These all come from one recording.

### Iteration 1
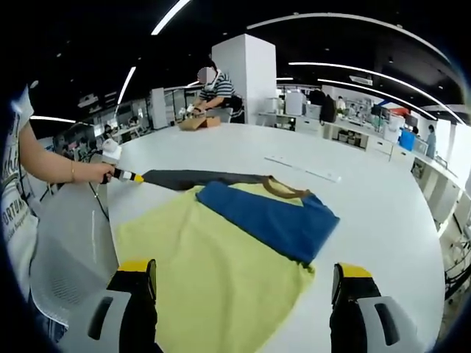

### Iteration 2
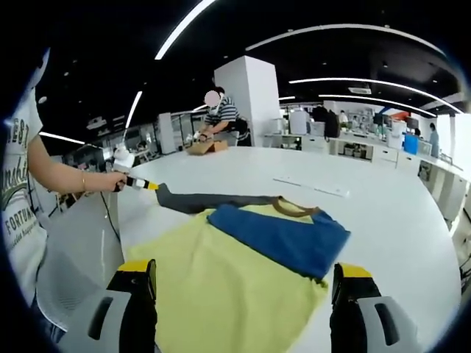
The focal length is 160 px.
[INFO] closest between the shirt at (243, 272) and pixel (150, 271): pixel (150, 271)
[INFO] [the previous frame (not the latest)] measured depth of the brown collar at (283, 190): 15.6 inches
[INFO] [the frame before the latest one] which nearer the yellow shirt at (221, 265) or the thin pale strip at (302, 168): the yellow shirt
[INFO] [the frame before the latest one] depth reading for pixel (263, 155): 24.6 inches
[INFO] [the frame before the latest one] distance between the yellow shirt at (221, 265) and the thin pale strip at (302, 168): 16.9 inches
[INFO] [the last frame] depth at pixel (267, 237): 12.2 inches
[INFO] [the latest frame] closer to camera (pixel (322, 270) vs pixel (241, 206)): pixel (322, 270)
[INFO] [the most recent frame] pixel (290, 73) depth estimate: 139.0 inches
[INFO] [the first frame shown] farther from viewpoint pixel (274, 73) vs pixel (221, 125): pixel (274, 73)
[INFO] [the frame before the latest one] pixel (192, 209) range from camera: 13.8 inches
